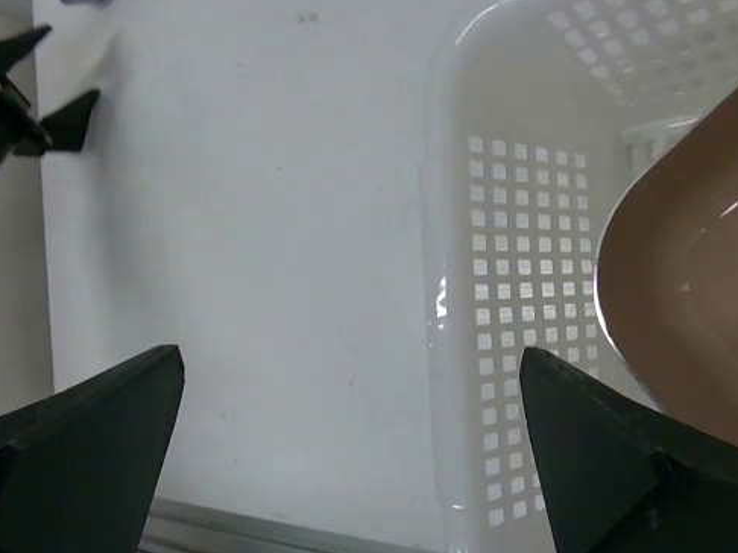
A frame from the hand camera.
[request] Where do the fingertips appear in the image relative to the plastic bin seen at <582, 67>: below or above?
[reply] In the image, the fingertips are below the plastic bin seen at <582, 67>.
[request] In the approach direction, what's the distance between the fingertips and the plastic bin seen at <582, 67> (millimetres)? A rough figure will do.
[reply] 150 millimetres along the approach axis.
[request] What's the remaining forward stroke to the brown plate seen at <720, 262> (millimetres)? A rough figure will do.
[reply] Estimated 75 millimetres.
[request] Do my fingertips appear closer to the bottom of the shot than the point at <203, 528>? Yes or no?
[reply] No.
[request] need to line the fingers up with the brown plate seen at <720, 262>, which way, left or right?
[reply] Should be right.
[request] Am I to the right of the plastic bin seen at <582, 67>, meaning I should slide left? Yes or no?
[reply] no
